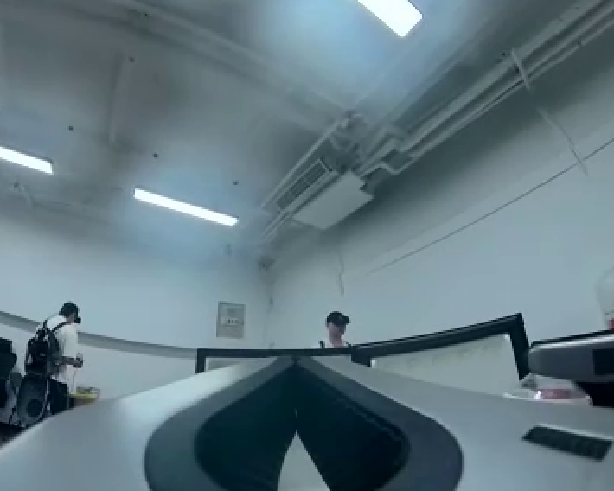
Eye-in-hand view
### What's the distance from my viewpoint to the spot at column 189, row 30? In metres, please. Answer in JSON.
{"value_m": 1.69}

### farther from camera: the spot at column 376, row 2 or the spot at column 225, row 132? Answer in JSON.
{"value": "spot at column 225, row 132"}

### Guess how far the spot at column 438, row 296 is from the lens. In metres, please. Answer in JSON.
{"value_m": 2.33}

### I need the depth offset of the spot at column 137, row 363 relative to the spot at column 376, row 135, please. In metres, please. Answer in JSON.
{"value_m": 0.81}

### what is distance of the spot at column 132, row 284 to the camera
In metres, please. Answer in JSON.
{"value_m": 3.49}

### Taking depth into account, what's the distance between the spot at column 137, row 363 and the spot at column 225, row 132? In metres, please. Answer in JSON.
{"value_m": 3.39}

